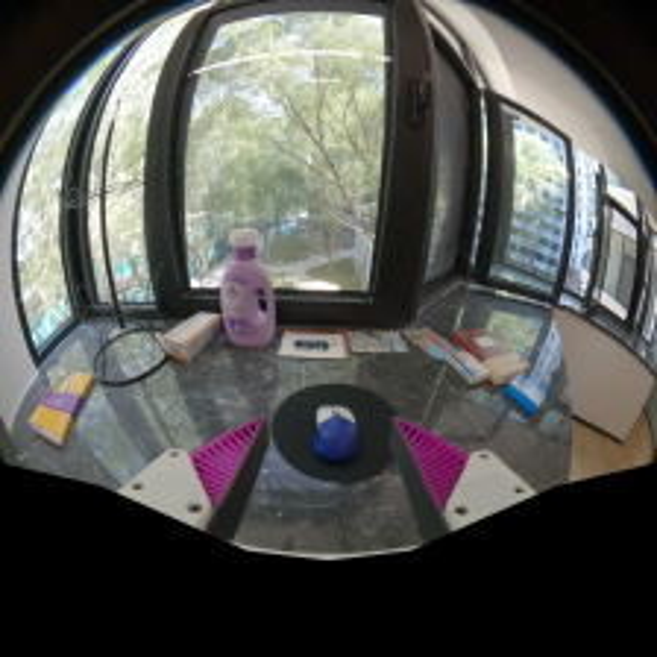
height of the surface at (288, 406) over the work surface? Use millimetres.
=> roughly 0 millimeters
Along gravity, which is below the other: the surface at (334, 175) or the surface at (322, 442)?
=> the surface at (322, 442)
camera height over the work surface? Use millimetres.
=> roughly 343 millimeters
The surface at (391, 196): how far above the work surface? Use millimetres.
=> roughly 362 millimeters
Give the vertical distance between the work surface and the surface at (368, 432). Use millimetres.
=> roughly 0 millimeters
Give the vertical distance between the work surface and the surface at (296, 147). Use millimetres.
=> roughly 477 millimeters
